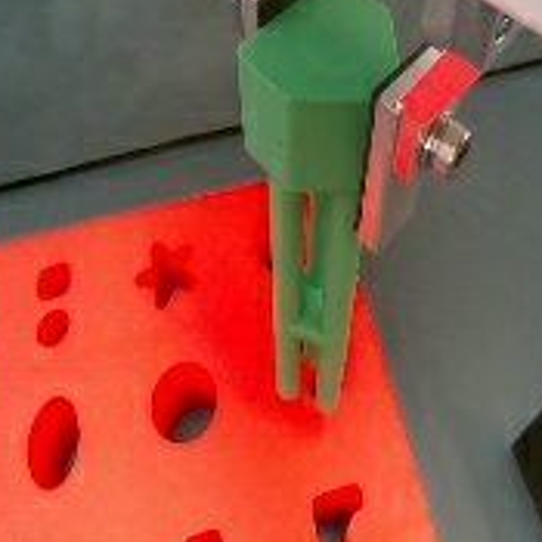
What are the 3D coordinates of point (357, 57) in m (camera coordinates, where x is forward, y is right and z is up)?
(0.120, 0.022, 0.040)

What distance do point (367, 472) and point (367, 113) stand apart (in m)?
0.171

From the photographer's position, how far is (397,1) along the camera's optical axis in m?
0.415

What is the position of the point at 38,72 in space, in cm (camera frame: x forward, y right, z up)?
(38.2, -17.9, 11.5)

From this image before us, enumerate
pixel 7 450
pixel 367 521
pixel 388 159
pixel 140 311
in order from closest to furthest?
pixel 388 159
pixel 367 521
pixel 7 450
pixel 140 311

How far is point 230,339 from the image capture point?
28.1cm

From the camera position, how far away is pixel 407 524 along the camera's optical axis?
0.235 m

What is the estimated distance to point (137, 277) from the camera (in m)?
0.301

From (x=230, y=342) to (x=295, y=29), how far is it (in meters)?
0.175

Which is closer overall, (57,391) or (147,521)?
(147,521)

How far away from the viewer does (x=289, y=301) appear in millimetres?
182

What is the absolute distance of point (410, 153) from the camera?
4.08 inches

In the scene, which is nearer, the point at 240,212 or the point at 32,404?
the point at 32,404

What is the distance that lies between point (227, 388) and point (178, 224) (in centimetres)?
9.3

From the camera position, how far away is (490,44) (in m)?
0.089

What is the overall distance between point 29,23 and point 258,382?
27.8 cm

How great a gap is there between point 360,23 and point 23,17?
1.109 feet

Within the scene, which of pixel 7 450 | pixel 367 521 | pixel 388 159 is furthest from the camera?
pixel 7 450

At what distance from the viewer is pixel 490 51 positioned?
9.0 centimetres

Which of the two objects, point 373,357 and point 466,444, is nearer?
point 373,357

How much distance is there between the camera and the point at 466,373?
1.054 ft

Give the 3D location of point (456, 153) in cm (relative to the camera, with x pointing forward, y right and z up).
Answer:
(10.0, 3.9, 1.9)

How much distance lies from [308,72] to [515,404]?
10.49 inches
